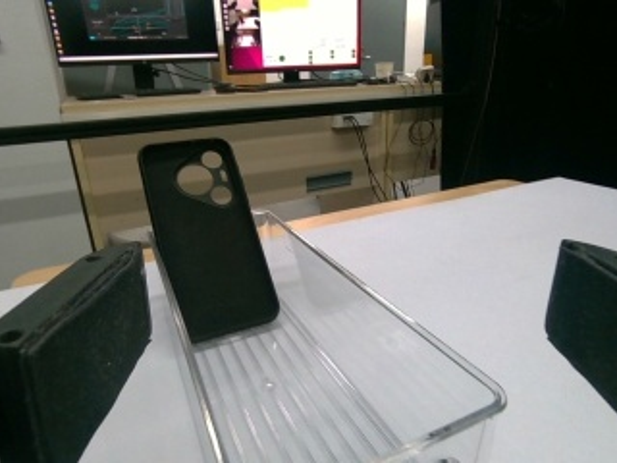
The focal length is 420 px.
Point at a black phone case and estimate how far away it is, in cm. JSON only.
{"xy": [205, 236], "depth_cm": 33.2}
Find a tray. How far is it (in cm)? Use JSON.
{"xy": [332, 384], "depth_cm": 25.8}
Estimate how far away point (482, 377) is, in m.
0.152
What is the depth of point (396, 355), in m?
0.203
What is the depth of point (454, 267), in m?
0.408
